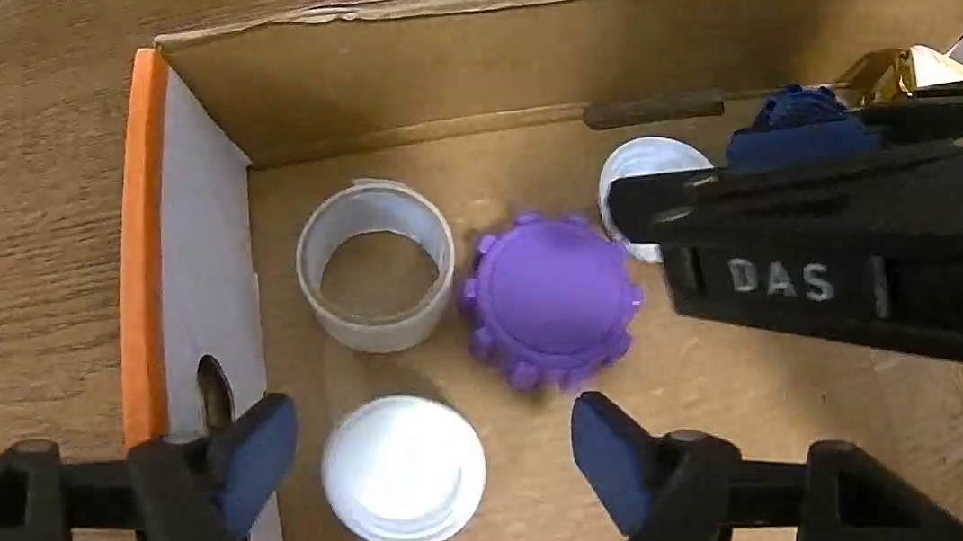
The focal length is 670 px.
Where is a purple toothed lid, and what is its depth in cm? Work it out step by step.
Pixel: (551, 300)
Opposite edges: (459, 301), (641, 301)
Size in the image = 641 - 459 = 182 px
True size ≈ 5.3 cm
Distance = focal length · true size / size in the image = 670 · 5.3 / 182 = 19.5 cm
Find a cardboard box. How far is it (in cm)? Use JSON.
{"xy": [456, 93], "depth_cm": 21.4}
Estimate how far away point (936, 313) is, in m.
0.07
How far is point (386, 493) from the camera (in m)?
0.17
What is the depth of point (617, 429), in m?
0.11
